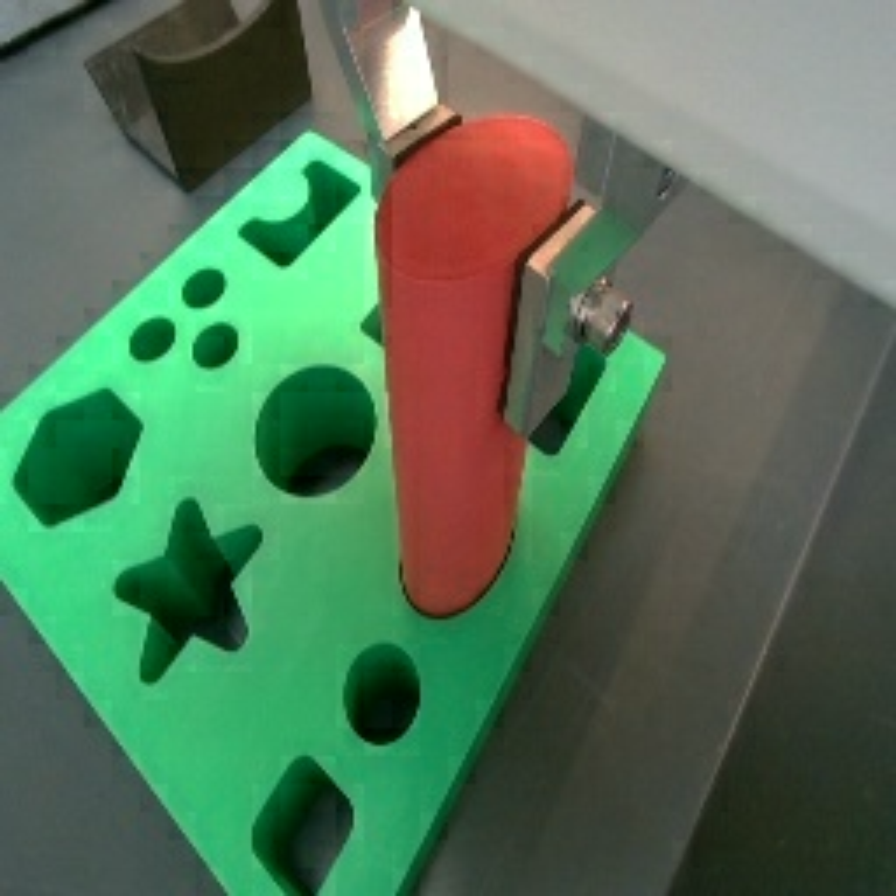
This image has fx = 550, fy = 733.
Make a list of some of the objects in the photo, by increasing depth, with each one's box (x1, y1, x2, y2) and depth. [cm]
1. green shape sorting board: [0, 133, 662, 896], 23.0 cm
2. dark brown curved block: [88, 0, 312, 189], 35.6 cm

